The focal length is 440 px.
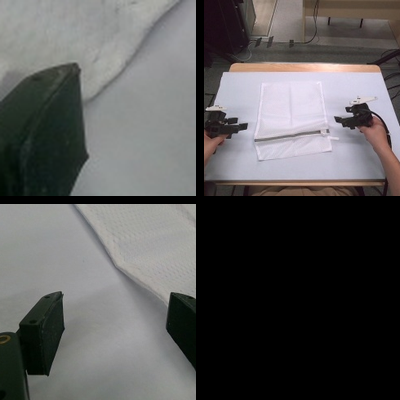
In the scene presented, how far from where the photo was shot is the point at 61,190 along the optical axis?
9.4 cm

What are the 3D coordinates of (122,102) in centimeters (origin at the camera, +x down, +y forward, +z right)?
(0.1, 15.7, 0.9)

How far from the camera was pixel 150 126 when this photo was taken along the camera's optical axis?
151 mm

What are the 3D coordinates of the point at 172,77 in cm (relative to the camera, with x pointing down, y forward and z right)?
(-0.7, 15.5, 2.7)

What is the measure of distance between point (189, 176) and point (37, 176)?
7.2 centimetres

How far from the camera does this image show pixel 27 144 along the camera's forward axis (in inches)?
3.00

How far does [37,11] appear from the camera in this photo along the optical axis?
175mm

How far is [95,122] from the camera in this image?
158 mm

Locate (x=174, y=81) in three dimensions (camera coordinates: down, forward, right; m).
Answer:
(-0.006, 0.155, 0.027)

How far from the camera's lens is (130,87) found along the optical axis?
0.158m

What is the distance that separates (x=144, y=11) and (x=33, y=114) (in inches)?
3.63

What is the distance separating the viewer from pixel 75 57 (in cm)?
16.1

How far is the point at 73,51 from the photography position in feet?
0.534

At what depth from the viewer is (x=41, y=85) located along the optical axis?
94 mm

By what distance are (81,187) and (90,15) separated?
0.063m
